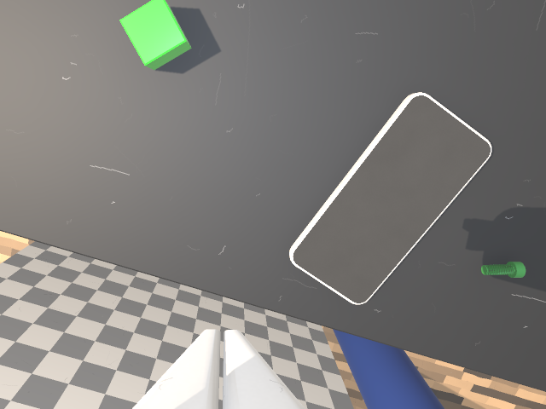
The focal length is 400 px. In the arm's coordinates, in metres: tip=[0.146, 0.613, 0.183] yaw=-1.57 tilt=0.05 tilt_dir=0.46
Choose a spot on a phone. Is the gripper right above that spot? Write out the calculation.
Phone: at (390, 198)
Spot straight below the gripper: (232, 178)
Offset right in the picture ≈ 0.117 m
Offset up in the picture ≈ -0.011 m
Picture right, in the arm's axes = (cos(yaw), sin(yaw)) = (cos(-1.57), sin(-1.57)) = (0.001, -1.000)
Picture up, in the arm's axes = (-sin(yaw), cos(yaw)) = (1.000, 0.001)
Move = offset right · picture right + offset up · picture up = 0.117 · (0.001, -1.000) + (-0.011) · (1.000, 0.001) = (-0.011, -0.117) m
Goal = tip + move = (0.146, 0.613) + (-0.011, -0.117) = (0.135, 0.496) m
Distance to move = √((-0.011)² + (-0.117)²) = 0.118 m
Lined up (within 0.02 m)? 0.118 ≥ 0.02, so no
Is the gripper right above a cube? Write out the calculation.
Cube: at (155, 33)
Spot straight below the gripper: (232, 178)
Offset right in the picture ≈ -0.050 m
Offset up in the picture ≈ 0.096 m
Picture right, in the arm's axes = (cos(yaw), sin(yaw)) = (cos(-1.57), sin(-1.57)) = (0.001, -1.000)
Picture up, in the arm's axes = (-sin(yaw), cos(yaw)) = (1.000, 0.001)
Move = offset right · picture right + offset up · picture up = -0.050 · (0.001, -1.000) + 0.096 · (1.000, 0.001) = (0.096, 0.050) m
Goal = tip + move = (0.146, 0.613) + (0.096, 0.050) = (0.242, 0.663) m
Distance to move = √(0.096² + 0.050²) = 0.108 m
Lined up (within 0.02 m)? 0.108 ≥ 0.02, so no
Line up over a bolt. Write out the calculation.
Bolt: at (505, 269)
Spot straight below the gripper: (232, 178)
Offset right in the picture ≈ 0.210 m
Offset up in the picture ≈ -0.064 m
Picture right, in the arm's axes = (cos(yaw), sin(yaw)) = (cos(-1.57), sin(-1.57)) = (0.001, -1.000)
Picture up, in the arm's axes = (-sin(yaw), cos(yaw)) = (1.000, 0.001)
Move = offset right · picture right + offset up · picture up = 0.210 · (0.001, -1.000) + (-0.064) · (1.000, 0.001) = (-0.064, -0.210) m
Goal = tip + move = (0.146, 0.613) + (-0.064, -0.210) = (0.082, 0.403) m
Distance to move = √((-0.064)² + (-0.210)²) = 0.220 m
Lined up to begin with (within 0.02 m)? 0.220 ≥ 0.02, so no
